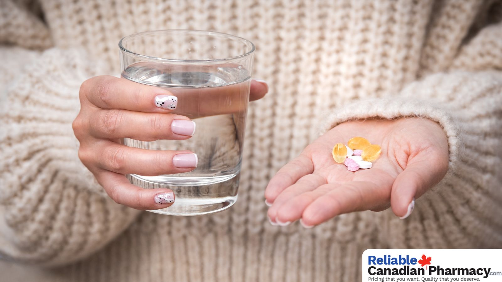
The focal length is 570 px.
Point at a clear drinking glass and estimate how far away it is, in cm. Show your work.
Position in the image: (200, 101)
Edge pixels: (184, 30), (210, 212)
Span in the image = sqrt((210 - 184)^2 + (212 - 30)^2) = 184 px
Real span ≈ 10.5 cm
Depth = focal length * real span / span in the image = 570 * 10.5 / 184 = 32.5 cm
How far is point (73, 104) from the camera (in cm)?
42.3
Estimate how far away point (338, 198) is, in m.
0.28
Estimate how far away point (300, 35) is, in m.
0.46
